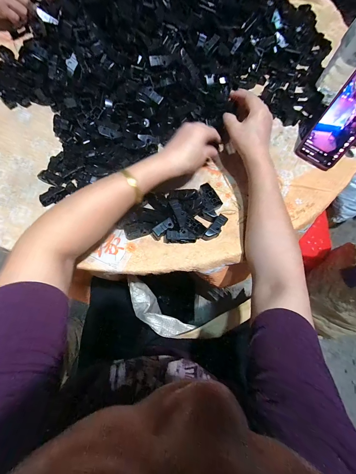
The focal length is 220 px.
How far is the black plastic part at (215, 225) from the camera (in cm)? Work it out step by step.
Edges: (224, 216), (206, 240)
Actual size ≈ 5.1 cm
Apparent size = √((224 − 206)² + (240 − 216)²) = 30 px
Distance = focal length × actual size / apparent size = 220 × 5.1 / 30 = 37.4 cm
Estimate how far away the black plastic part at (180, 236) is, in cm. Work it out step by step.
Edges: (165, 237), (195, 236)
Actual size ≈ 5.1 cm
Apparent size = √((195 − 165)² + (237 − 236)²) = 30 px
Distance = focal length × actual size / apparent size = 220 × 5.1 / 30 = 37.4 cm
